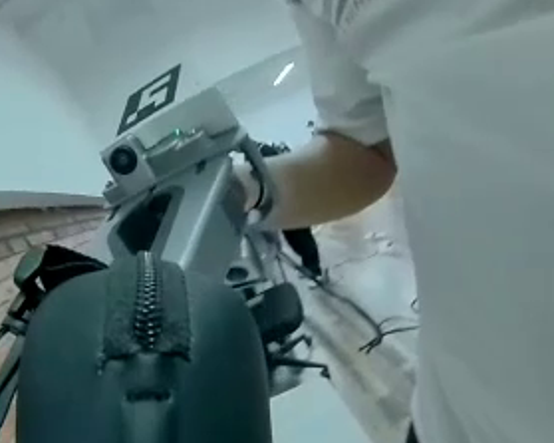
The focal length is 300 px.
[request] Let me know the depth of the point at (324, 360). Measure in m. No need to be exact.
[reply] 1.8 metres
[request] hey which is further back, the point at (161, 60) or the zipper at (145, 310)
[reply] the point at (161, 60)
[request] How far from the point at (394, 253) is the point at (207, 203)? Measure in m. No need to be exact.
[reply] 3.2 metres
